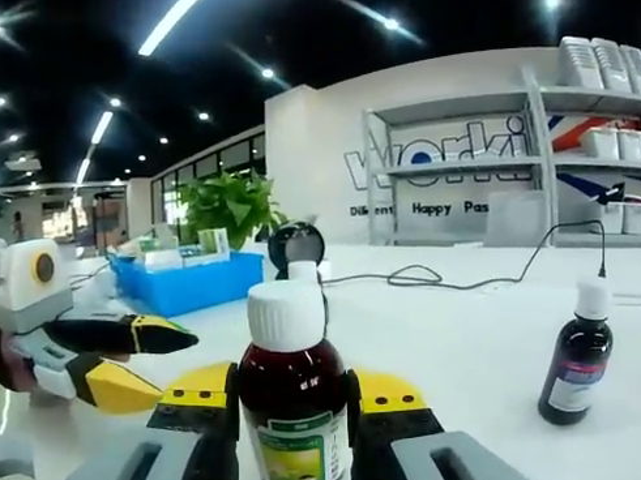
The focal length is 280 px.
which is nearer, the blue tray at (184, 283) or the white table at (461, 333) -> The white table.
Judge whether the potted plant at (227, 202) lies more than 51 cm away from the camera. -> Yes.
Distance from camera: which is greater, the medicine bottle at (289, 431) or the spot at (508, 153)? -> The spot at (508, 153).
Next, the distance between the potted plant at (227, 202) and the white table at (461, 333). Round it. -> Approx. 64 cm.
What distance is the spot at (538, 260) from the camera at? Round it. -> Approx. 58 cm.
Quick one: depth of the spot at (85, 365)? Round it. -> Approx. 10 cm.
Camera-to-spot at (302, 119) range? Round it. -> Approx. 316 cm.
